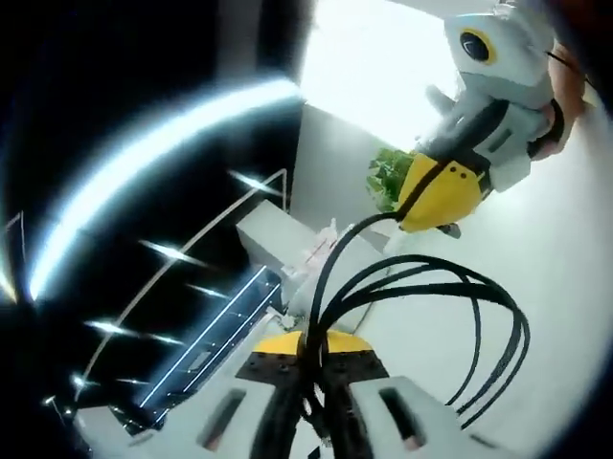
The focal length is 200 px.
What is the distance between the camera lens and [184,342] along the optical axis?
3526 millimetres

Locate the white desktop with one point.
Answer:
[565,239]

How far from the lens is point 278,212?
10.856 ft

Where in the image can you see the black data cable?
[450,287]

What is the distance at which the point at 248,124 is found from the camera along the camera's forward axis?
2.27m

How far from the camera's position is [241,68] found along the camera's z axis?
5.199ft

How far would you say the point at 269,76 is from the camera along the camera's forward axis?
1958mm

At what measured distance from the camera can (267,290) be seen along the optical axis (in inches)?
203.21

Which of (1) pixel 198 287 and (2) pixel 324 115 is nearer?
(2) pixel 324 115

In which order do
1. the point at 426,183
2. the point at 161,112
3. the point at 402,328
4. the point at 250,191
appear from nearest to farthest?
1. the point at 426,183
2. the point at 402,328
3. the point at 161,112
4. the point at 250,191

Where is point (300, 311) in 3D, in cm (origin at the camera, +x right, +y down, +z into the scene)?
(-4.8, 27.2, 66.7)

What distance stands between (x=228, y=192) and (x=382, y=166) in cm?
250.9

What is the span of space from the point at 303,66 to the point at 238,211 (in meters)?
2.48

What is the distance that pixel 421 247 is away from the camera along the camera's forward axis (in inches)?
21.88

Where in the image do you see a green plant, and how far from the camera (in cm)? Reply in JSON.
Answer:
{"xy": [388, 177], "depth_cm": 81.3}

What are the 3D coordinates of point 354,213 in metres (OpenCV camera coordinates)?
(0.719, -0.341, 3.507)

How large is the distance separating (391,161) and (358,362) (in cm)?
87.9

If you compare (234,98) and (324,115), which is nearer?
(234,98)

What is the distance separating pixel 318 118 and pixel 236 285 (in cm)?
385.0

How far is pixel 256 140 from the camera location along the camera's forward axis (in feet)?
8.42
